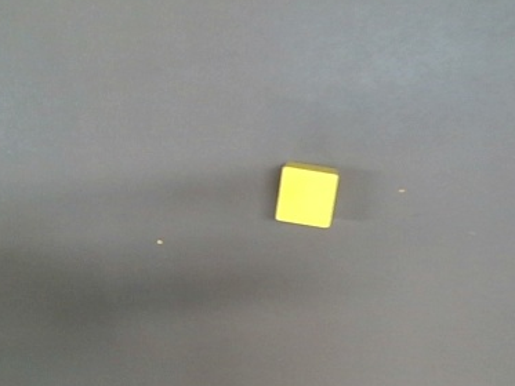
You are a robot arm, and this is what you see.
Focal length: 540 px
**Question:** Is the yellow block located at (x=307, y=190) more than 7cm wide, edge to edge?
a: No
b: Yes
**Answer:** a: No

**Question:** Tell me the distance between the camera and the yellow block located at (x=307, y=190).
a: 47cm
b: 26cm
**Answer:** a: 47cm

